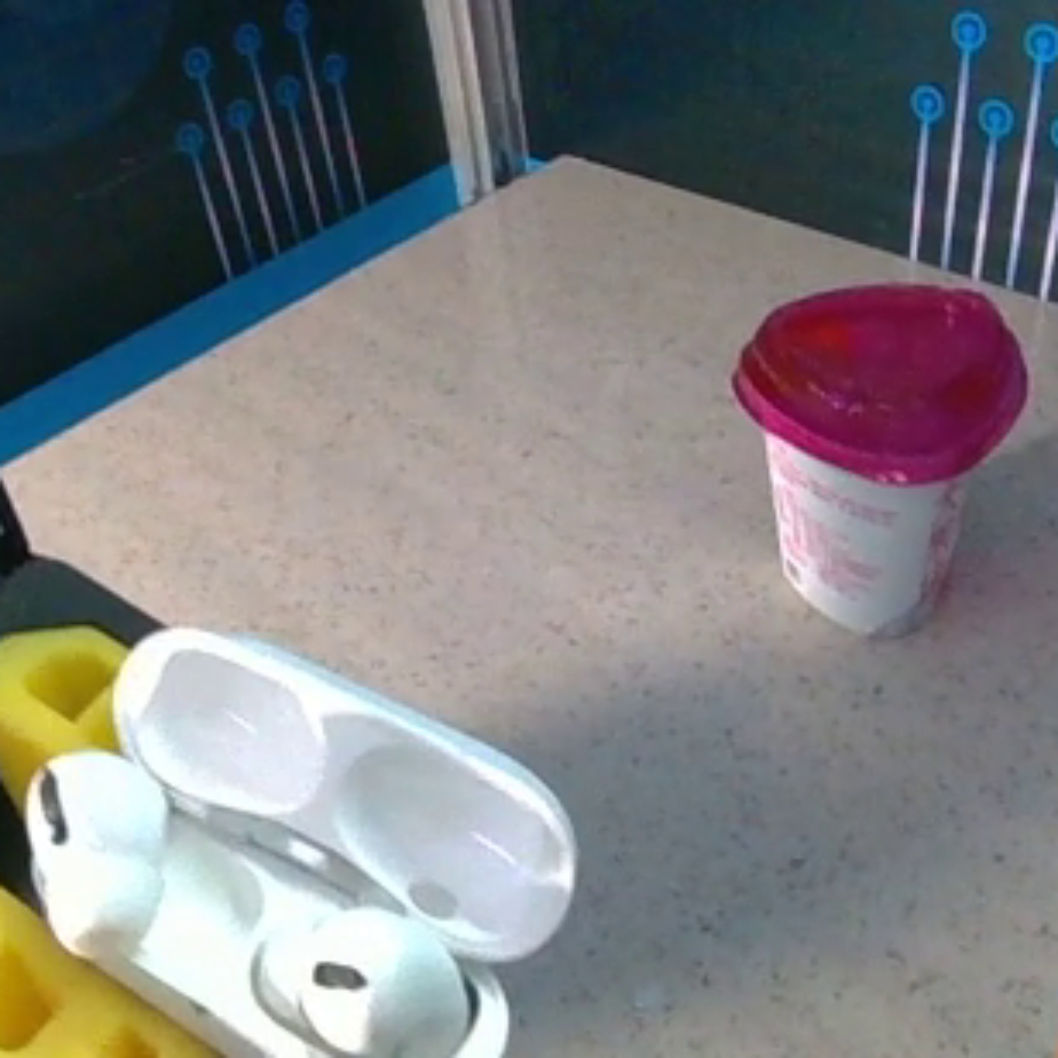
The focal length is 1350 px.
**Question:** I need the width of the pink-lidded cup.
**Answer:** About 85 mm

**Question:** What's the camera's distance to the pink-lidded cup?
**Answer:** About 451 mm

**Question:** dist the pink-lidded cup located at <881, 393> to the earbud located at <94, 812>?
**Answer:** About 370 mm

